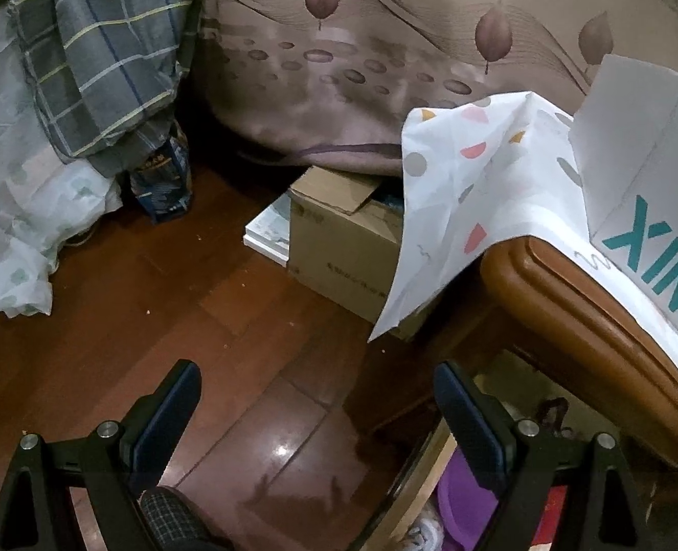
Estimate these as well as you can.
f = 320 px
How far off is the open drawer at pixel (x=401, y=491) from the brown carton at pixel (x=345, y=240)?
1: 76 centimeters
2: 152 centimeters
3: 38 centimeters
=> 3
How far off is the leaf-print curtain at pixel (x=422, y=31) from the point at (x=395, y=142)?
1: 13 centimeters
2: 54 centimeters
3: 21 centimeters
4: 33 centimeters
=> 3
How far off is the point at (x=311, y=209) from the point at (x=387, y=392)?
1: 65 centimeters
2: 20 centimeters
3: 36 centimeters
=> 3
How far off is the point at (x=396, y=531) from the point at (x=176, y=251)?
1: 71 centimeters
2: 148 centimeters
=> 1
